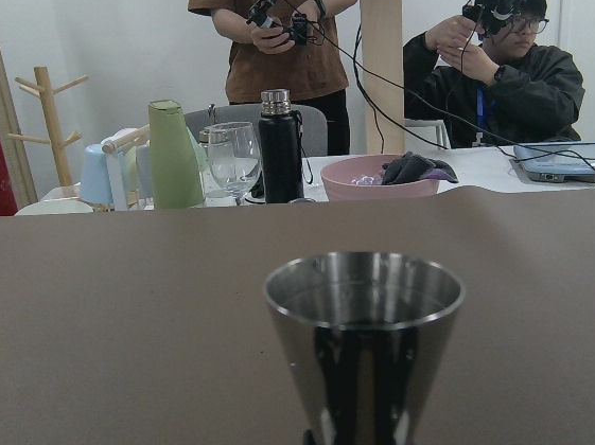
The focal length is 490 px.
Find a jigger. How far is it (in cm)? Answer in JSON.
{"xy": [362, 318], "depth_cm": 14.2}
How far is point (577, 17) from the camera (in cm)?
238.1
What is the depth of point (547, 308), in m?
0.371
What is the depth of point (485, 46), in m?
1.463
